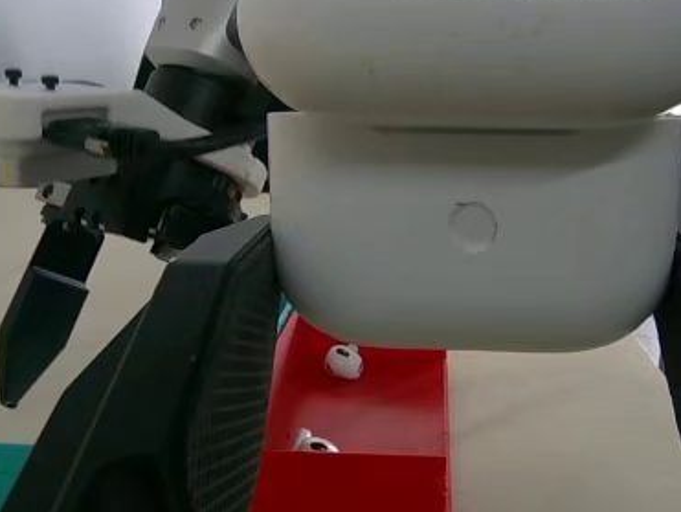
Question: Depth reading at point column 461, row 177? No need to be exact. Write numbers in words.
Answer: eight centimetres

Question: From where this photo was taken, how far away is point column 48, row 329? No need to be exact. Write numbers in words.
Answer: twenty-seven centimetres

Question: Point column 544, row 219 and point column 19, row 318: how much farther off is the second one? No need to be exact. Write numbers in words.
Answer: eighteen centimetres

